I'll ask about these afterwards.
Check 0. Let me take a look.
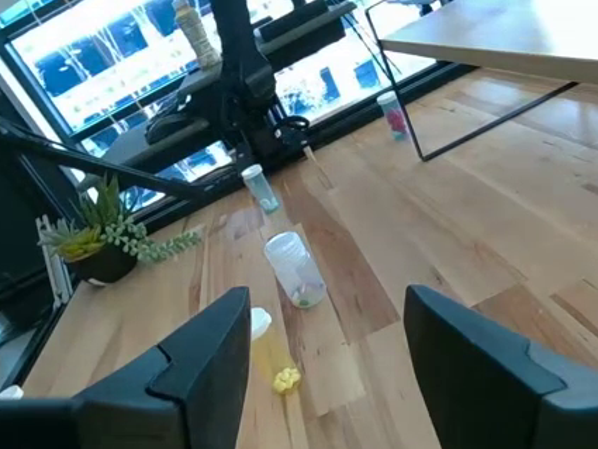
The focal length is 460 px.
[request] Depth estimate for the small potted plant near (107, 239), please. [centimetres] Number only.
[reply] 61.0
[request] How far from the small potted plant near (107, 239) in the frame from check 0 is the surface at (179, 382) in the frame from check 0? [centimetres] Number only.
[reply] 59.9
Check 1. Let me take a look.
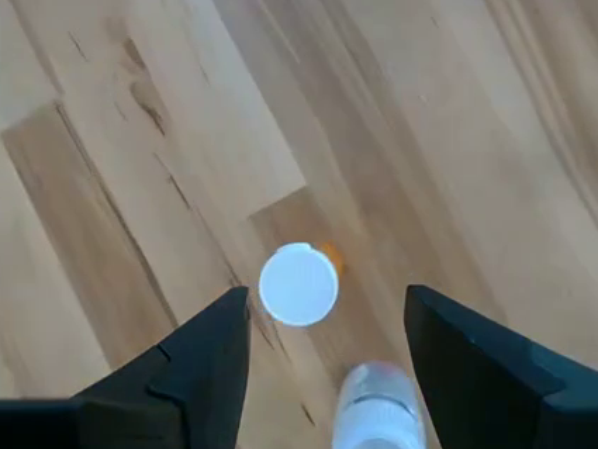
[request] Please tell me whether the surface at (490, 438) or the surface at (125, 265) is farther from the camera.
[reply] surface at (125, 265)
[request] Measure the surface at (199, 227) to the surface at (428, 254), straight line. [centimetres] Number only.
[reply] 10.8
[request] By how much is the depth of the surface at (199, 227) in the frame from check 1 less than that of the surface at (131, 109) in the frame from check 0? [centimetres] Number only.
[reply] 257.3
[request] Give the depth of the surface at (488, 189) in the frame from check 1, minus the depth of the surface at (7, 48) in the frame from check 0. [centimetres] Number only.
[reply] -240.8
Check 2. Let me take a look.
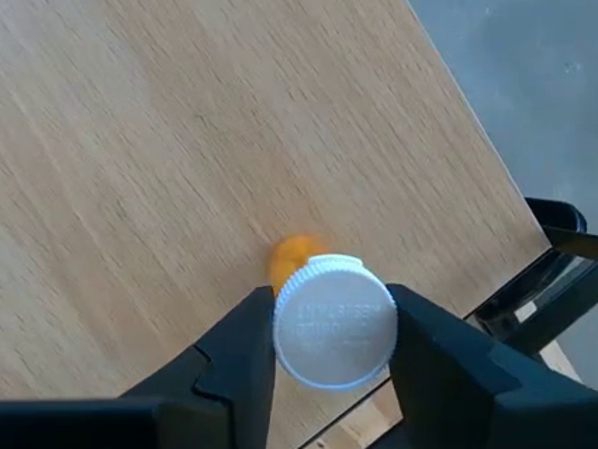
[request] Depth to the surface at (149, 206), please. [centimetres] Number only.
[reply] 13.8
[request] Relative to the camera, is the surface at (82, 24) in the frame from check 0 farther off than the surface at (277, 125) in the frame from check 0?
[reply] Yep.
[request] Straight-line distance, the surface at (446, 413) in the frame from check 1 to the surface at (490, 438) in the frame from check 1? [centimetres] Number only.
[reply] 1.4
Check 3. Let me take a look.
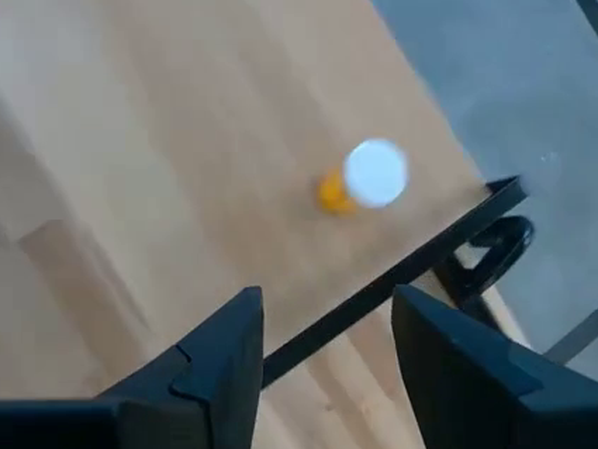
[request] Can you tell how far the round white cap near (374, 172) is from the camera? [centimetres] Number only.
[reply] 18.6
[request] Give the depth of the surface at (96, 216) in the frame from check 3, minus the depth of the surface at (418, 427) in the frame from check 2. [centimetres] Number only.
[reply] 13.7
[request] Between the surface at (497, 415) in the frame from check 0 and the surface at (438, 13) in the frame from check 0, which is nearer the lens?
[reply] surface at (497, 415) in the frame from check 0
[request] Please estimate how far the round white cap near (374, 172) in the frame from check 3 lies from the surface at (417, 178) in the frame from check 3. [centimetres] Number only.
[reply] 7.8
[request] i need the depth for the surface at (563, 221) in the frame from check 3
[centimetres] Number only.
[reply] 130.6
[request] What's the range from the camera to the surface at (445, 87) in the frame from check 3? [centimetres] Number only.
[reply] 126.1
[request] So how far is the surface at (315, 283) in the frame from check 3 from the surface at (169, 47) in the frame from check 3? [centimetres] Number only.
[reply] 14.3
